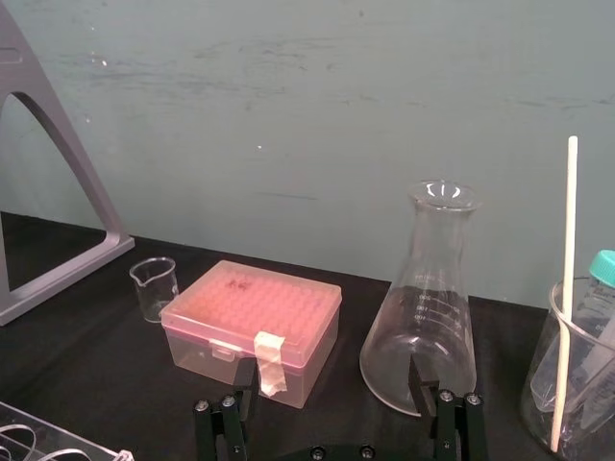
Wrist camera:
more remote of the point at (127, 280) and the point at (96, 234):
The point at (96, 234).
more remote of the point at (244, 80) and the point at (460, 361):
The point at (244, 80).
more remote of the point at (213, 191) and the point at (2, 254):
The point at (213, 191).
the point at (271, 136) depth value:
66.3 centimeters.
